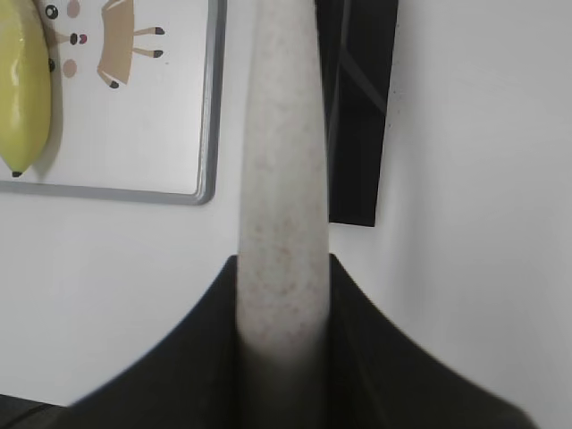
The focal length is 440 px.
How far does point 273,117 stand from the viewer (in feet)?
0.28

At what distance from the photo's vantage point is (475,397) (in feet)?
0.20

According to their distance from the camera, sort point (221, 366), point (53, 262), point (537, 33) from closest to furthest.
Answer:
point (221, 366), point (537, 33), point (53, 262)

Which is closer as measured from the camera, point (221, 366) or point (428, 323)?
point (221, 366)

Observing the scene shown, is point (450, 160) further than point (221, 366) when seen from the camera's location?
Yes

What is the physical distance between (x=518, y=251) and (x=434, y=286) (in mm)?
58

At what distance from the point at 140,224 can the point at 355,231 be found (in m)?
0.16

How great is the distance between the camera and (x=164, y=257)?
1.060 feet

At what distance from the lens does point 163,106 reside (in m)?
0.32

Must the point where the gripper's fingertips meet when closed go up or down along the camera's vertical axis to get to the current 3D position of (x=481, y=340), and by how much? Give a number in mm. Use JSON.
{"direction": "down", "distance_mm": 70}

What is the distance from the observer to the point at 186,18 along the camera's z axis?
1.019 ft

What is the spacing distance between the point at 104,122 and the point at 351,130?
17.9cm

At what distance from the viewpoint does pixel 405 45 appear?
0.973 feet

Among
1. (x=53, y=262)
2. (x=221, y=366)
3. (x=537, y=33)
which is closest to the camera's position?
(x=221, y=366)

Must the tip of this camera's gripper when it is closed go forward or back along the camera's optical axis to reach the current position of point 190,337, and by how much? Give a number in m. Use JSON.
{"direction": "back", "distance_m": 0.042}

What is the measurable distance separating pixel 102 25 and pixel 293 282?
30.7cm

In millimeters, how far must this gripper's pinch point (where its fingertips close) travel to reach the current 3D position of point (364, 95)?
150

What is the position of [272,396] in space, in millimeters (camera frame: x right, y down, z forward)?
(-3, 37, 83)

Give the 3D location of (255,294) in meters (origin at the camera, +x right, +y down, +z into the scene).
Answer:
(-0.006, 0.018, 0.083)

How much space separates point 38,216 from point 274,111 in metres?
0.31

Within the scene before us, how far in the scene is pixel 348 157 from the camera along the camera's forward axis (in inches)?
11.76

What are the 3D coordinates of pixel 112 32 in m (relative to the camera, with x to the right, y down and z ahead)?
(-0.126, -0.119, 0.318)

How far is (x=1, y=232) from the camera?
0.34 metres

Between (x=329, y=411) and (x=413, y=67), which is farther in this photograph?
(x=413, y=67)

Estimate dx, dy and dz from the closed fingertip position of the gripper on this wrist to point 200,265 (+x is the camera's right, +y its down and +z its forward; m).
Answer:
(-0.062, 0.024, 0.198)

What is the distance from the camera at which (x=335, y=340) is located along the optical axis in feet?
0.28
